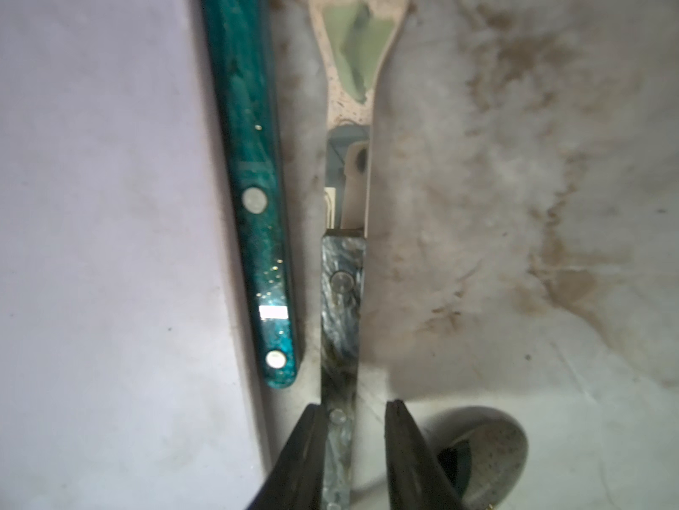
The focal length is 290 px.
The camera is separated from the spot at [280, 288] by 82 mm.
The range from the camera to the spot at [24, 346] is 106 mm.
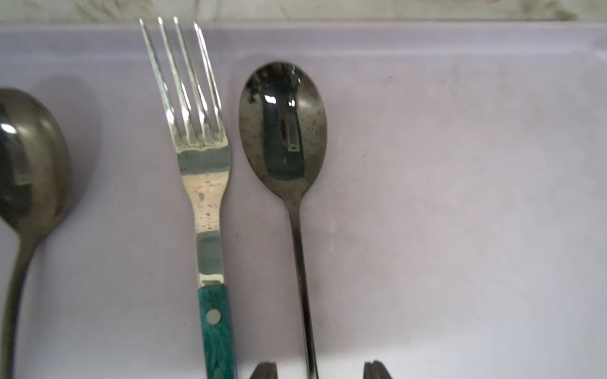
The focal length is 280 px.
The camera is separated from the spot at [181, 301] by 124 mm.
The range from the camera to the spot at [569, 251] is 135 mm.
